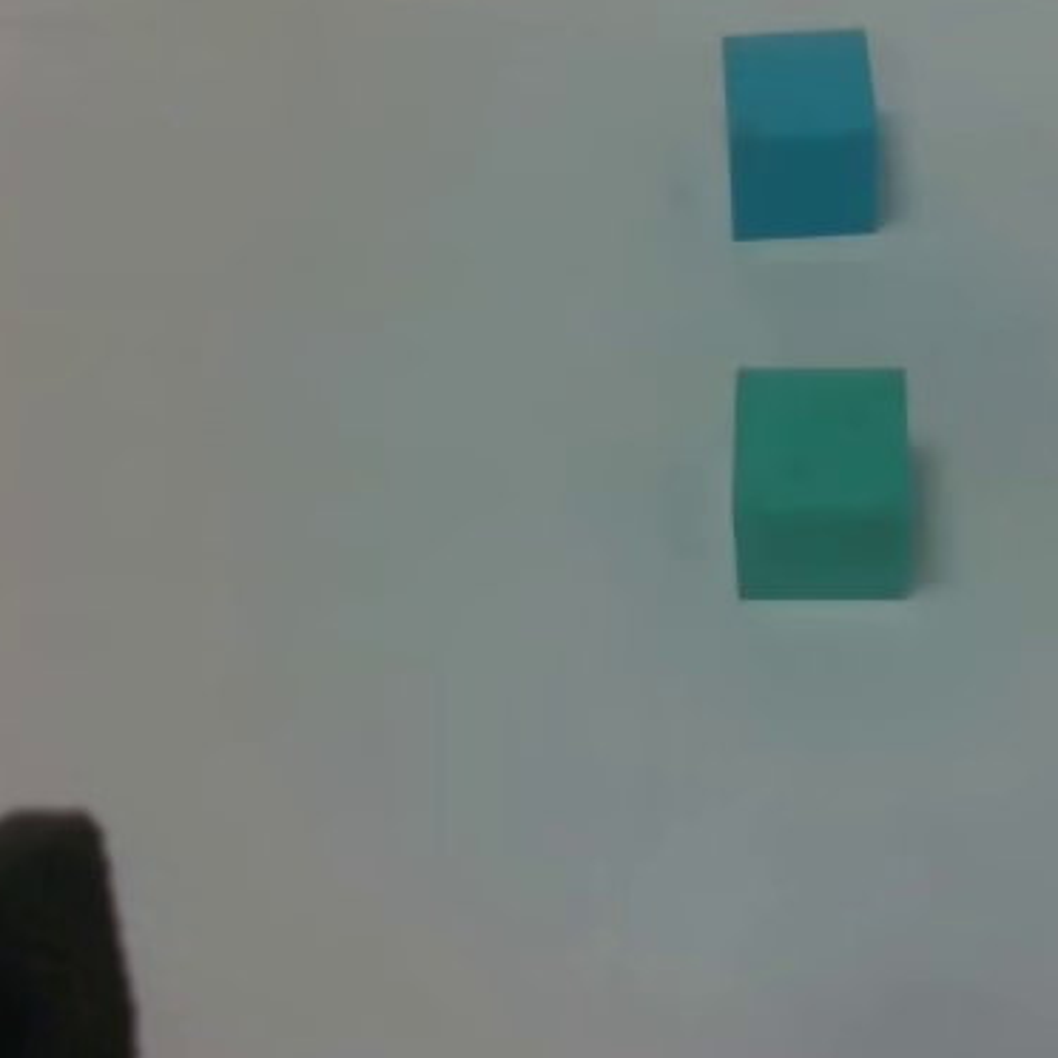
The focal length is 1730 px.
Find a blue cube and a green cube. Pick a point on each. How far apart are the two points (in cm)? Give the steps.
Blue cube: pixel (803, 132), depth ≈ 45.6 cm
Green cube: pixel (826, 484), depth ≈ 38.9 cm
Difference across the image ≈ 9.2 cm
Depth difference = 45.6 − 38.9 = 6.7 cm
Distance = √(difference across the image² + depth difference²) = √(9.2² + 6.7²) = 11.4 cm
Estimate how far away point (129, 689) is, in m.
0.398
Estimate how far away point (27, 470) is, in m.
0.438
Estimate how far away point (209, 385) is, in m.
0.455
